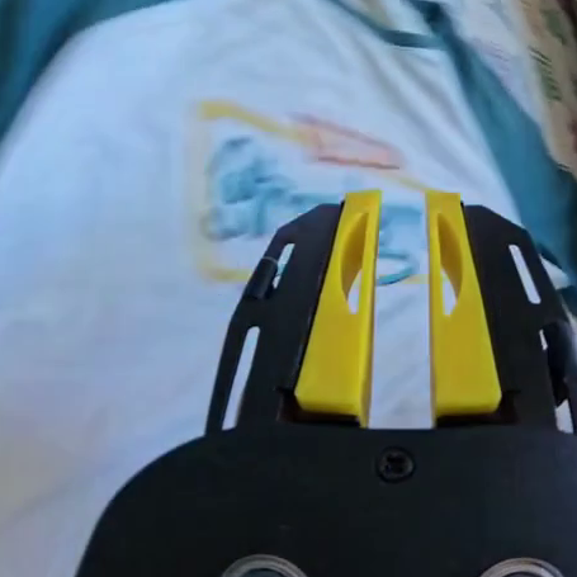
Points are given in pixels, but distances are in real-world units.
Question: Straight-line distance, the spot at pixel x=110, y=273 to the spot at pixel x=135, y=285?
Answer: 1.5 centimetres

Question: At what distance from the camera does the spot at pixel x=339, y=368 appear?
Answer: 7.5 centimetres

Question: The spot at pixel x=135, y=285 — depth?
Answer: 19.3 centimetres

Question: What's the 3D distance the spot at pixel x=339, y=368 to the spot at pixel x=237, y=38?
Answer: 22.3 centimetres

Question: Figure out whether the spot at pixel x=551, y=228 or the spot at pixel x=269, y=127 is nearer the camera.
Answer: the spot at pixel x=269, y=127

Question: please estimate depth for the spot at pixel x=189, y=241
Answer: 20.2 centimetres

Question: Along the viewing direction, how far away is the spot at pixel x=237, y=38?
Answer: 20.1 centimetres

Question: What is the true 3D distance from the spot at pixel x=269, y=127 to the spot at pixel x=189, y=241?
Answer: 8.7 centimetres

